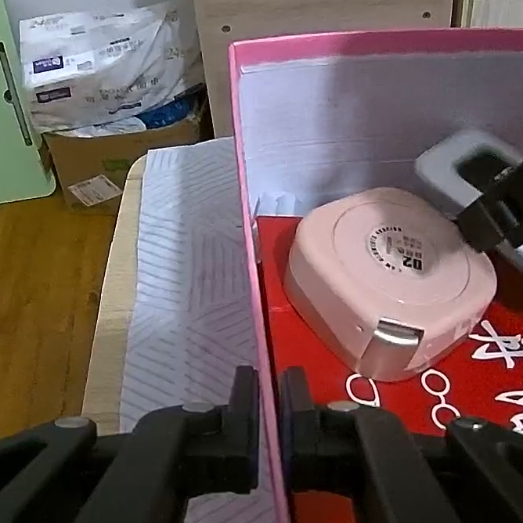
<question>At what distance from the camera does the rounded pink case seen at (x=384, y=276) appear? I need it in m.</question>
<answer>Approximately 0.220 m</answer>
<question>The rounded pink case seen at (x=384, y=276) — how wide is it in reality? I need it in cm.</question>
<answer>Approximately 7.8 cm</answer>
